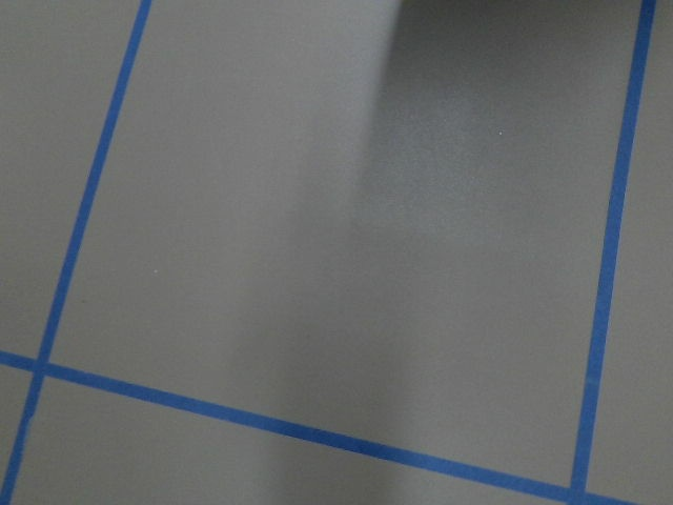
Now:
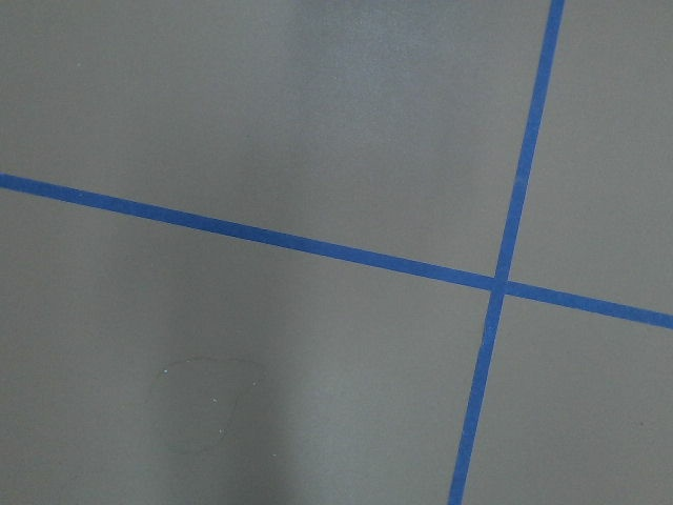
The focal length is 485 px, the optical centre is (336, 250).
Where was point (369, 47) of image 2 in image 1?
[424, 248]
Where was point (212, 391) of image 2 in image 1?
out of view
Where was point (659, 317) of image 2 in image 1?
out of view
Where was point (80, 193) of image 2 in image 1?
[151, 391]
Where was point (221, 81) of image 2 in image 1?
[282, 284]
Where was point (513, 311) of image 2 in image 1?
out of view
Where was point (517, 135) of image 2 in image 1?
[584, 333]
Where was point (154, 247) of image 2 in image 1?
[216, 447]
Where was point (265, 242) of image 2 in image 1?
[323, 444]
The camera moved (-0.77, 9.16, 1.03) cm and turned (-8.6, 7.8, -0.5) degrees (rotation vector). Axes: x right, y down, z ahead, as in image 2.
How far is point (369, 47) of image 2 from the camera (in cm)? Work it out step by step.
Same point in image 1: (424, 248)
Lens distortion: small
Corrected for the turn = (424, 248) rotated by (8.6, -7.8, 0.5) degrees = (358, 176)
Disparity in y = 176 - 47 = 129 px
Pixels from centre = 176 - 250 = -74 px
Depth = (focal length × move down - pixels from centre × move ahead) / disparity = (485 × 9.16 - (-74) × 1.03) / 129 = (4442.6 - (-76.22)) / 129 = 4518.82 / 129 = 35.0 cm
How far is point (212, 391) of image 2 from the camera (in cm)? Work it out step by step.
Same point in image 1: out of view, so can't triangulate
Depth ≈ 34.8 cm
